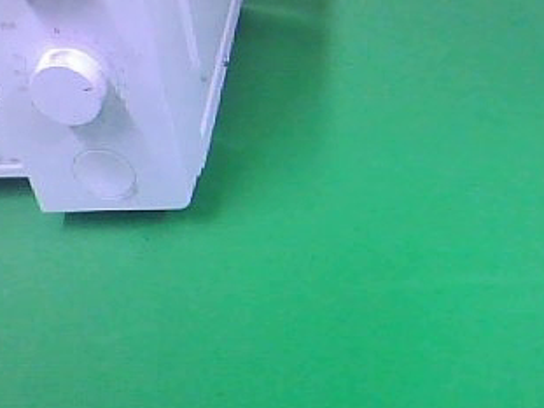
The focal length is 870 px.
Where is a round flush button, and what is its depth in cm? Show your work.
Position in the image: (107, 177)
Edges: (76, 175), (135, 175)
Size in the image = 135 - 76 = 59 px
Actual size ≈ 3.4 cm
Distance = focal length × actual size / size in the image = 870 × 3.4 / 59 = 50.1 cm
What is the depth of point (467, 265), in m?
0.510
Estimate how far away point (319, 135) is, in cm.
60.2
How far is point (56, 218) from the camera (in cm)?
55.7
